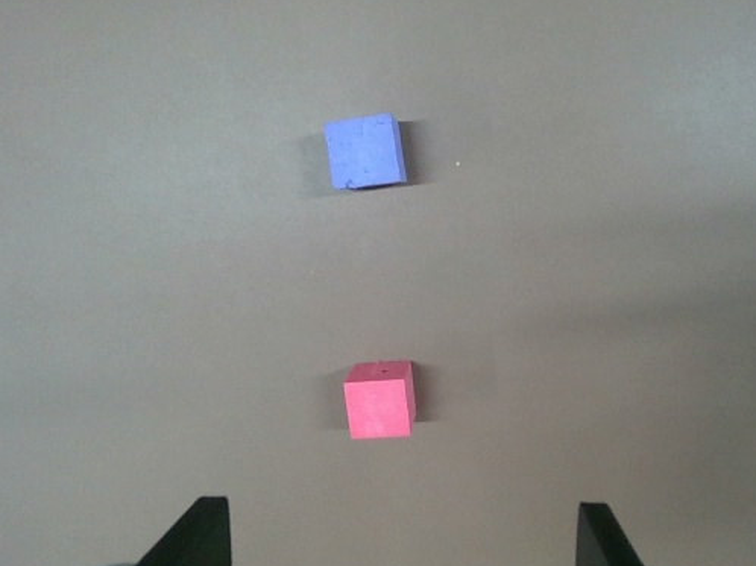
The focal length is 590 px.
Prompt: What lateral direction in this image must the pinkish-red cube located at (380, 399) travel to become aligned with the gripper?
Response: right

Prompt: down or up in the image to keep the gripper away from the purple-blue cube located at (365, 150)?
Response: down

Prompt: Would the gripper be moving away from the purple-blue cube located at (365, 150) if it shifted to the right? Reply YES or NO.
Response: YES

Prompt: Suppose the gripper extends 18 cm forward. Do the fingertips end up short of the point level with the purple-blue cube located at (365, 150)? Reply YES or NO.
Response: YES

